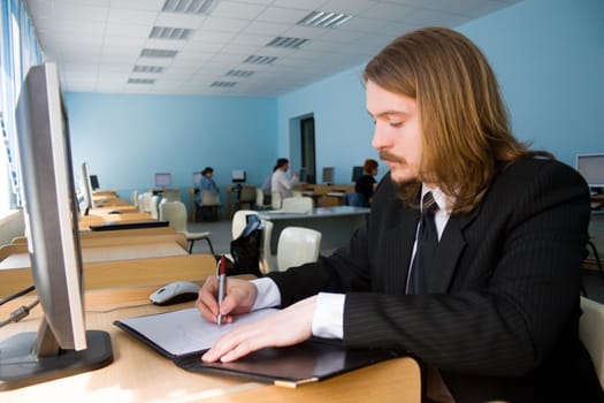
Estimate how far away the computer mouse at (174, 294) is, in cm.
120.6
